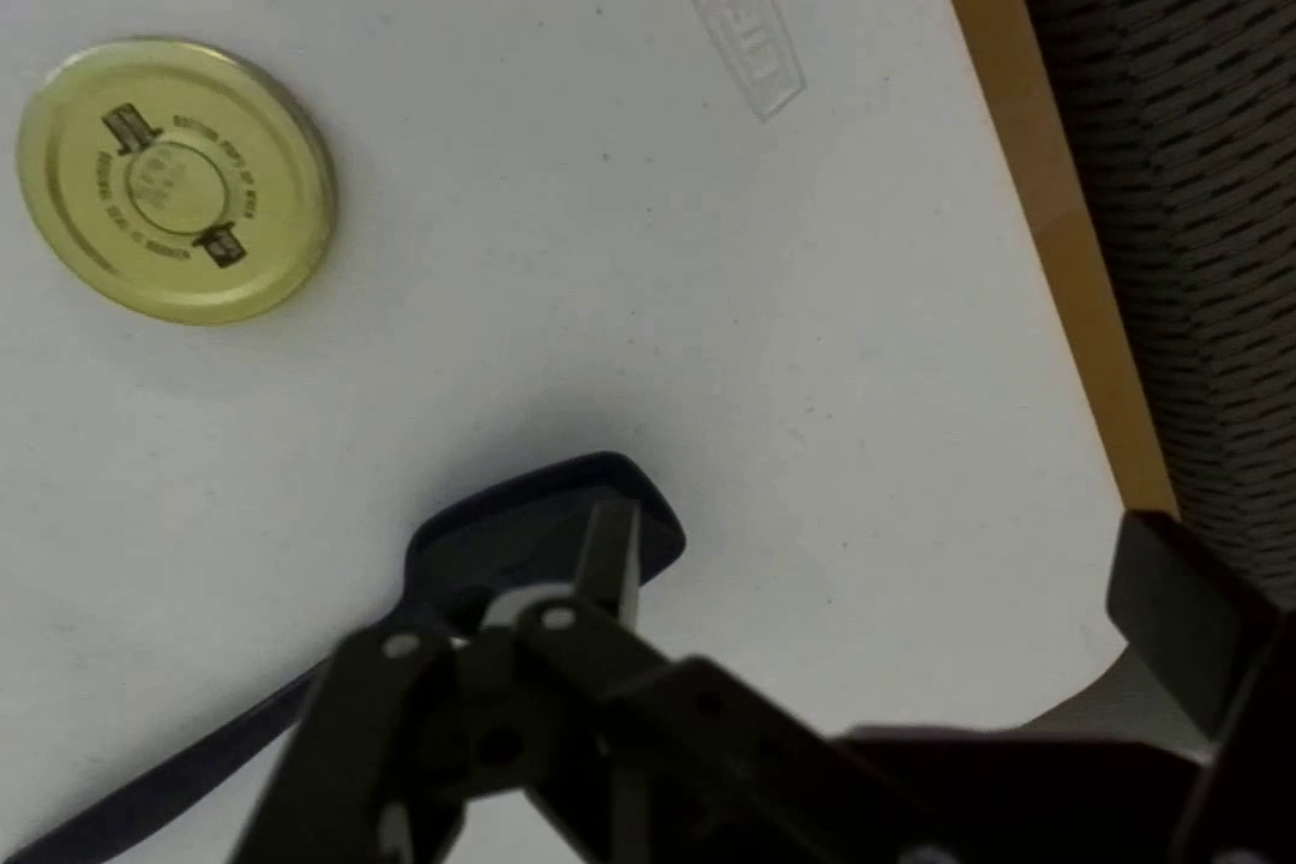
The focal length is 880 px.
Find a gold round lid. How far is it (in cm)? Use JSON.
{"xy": [174, 166], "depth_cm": 21.5}
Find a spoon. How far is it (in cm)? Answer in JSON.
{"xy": [499, 541], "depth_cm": 26.9}
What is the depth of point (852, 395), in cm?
29.5
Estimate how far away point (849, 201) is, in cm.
26.6
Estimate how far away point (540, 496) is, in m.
0.272
